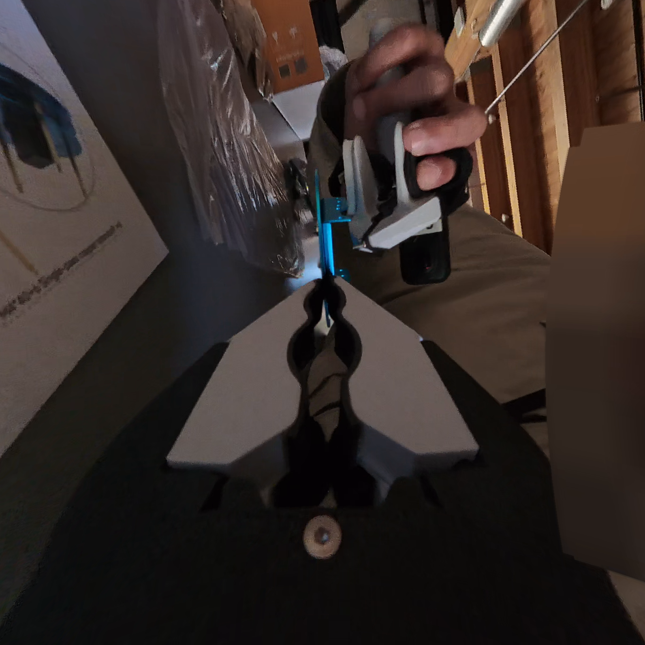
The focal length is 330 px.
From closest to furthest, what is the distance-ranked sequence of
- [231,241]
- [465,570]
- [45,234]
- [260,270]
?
1. [465,570]
2. [45,234]
3. [231,241]
4. [260,270]

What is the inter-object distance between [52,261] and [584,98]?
4572 millimetres

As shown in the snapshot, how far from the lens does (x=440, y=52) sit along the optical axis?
0.659 ft

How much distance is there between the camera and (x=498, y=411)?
0.07 meters

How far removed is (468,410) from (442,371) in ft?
0.04

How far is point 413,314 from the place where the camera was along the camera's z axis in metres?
0.35

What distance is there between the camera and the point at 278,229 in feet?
1.24

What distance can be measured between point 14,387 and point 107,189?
7.8 centimetres

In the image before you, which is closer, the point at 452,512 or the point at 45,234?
the point at 452,512

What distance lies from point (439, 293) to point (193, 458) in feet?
1.11

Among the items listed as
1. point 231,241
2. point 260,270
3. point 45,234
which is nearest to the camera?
point 45,234

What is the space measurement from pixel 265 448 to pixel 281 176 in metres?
0.46

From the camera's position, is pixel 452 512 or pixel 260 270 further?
pixel 260 270

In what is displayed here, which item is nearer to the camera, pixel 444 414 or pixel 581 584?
pixel 581 584

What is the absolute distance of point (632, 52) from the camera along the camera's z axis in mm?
2634

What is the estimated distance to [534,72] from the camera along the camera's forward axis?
3.94 meters

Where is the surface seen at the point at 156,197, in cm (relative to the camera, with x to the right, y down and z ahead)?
(-7.7, -5.9, 15.3)

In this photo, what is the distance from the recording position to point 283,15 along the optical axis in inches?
17.15

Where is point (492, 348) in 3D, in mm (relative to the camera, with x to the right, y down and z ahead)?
(155, 23, 293)

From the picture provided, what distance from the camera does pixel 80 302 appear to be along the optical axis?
103 millimetres

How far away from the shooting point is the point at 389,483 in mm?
72

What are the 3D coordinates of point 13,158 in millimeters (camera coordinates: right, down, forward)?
(-85, -45, 90)

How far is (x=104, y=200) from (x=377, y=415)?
0.12 m
